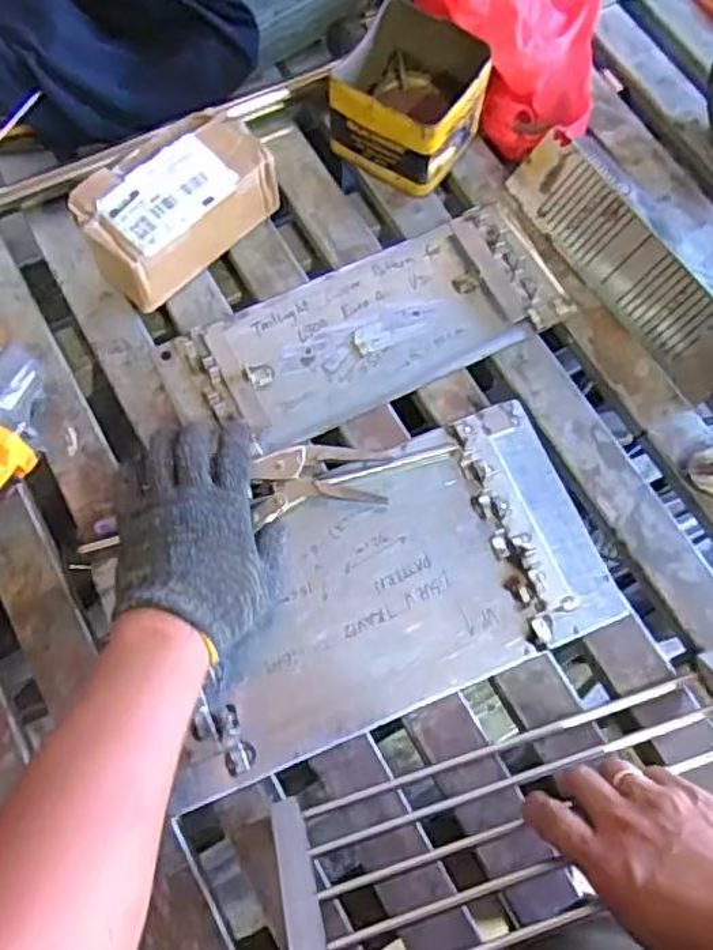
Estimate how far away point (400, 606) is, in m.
0.604
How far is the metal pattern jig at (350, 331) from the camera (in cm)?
67.8
